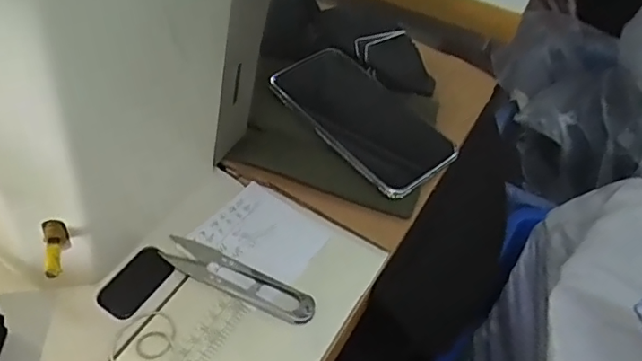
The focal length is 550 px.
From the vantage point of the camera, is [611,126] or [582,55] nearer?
[611,126]

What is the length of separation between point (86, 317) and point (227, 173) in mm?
151

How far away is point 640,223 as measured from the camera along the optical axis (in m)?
0.45

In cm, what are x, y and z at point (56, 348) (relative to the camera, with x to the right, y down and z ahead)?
(-16.5, 10.5, 34.5)

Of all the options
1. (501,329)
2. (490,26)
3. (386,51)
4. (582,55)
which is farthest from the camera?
(582,55)

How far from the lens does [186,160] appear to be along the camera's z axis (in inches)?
15.20

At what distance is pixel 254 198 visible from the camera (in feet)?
1.43

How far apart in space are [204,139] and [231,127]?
0.131ft

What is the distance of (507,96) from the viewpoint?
2.729 ft

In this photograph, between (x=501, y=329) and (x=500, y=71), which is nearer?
(x=501, y=329)

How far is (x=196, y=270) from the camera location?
39.0cm

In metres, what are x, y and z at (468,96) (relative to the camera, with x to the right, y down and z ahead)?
(0.139, -0.079, 0.519)

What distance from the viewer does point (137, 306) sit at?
0.37m

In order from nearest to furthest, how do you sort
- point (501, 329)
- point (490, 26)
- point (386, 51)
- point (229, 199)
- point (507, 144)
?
point (229, 199), point (386, 51), point (501, 329), point (490, 26), point (507, 144)

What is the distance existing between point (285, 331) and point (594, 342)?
24.3 centimetres

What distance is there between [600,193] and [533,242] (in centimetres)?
8.4

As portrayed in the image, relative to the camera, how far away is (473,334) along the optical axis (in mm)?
696

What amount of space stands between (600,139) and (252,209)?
20.65 inches

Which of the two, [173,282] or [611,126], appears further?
[611,126]

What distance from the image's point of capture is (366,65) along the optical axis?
514 millimetres

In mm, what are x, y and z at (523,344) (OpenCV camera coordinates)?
(208, 168, 568)

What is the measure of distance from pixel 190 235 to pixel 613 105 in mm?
615

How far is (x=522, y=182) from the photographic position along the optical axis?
0.81 meters
